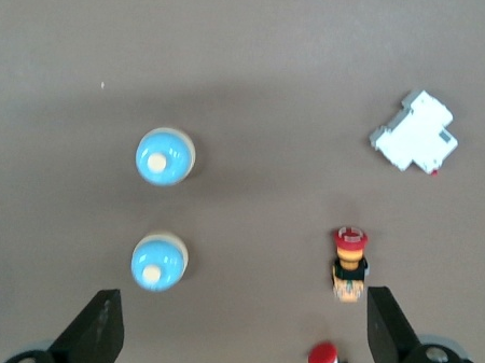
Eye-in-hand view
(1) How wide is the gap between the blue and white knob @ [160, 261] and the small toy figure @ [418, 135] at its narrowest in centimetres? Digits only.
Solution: 24.0
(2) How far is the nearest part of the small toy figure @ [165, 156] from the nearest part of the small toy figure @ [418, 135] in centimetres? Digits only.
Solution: 18.8
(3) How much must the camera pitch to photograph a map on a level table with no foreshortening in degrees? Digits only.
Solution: 17
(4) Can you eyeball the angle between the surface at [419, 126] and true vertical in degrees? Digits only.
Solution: 89
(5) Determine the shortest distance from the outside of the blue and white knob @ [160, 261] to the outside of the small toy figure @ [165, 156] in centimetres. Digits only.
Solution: 7.1
